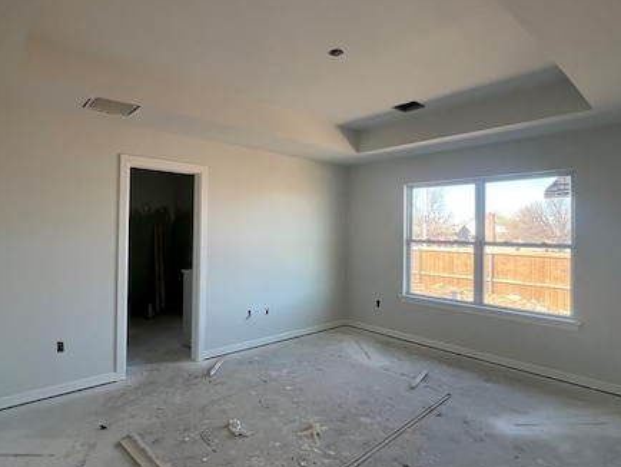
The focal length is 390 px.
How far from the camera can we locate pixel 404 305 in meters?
5.43

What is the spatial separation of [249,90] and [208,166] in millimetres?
1055

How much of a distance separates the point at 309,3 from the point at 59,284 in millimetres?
2974

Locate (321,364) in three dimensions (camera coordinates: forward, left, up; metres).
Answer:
(4.26, -0.09, -1.41)

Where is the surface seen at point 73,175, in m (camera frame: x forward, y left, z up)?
(3.24, 2.13, 0.52)

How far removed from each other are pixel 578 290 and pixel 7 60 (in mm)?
5178

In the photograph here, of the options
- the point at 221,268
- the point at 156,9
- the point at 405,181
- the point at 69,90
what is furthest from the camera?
the point at 405,181

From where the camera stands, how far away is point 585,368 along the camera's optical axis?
4.09 metres

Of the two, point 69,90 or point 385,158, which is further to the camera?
point 385,158

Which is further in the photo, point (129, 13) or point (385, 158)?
point (385, 158)

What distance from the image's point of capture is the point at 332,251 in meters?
5.88

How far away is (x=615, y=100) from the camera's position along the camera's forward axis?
10.8ft

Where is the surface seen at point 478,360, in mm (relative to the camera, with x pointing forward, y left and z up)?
(4694, -1873, -1430)

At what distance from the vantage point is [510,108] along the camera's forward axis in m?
3.84

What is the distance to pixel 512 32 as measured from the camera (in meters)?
2.67

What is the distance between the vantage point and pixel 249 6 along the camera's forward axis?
2228 millimetres

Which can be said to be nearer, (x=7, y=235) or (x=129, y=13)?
(x=129, y=13)

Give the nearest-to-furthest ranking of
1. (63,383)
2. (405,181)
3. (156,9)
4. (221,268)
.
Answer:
(156,9)
(63,383)
(221,268)
(405,181)

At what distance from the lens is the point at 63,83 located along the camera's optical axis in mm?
2592

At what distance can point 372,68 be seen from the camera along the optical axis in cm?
318

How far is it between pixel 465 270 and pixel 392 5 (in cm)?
355

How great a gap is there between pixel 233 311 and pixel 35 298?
2093mm

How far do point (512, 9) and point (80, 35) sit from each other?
8.48 feet
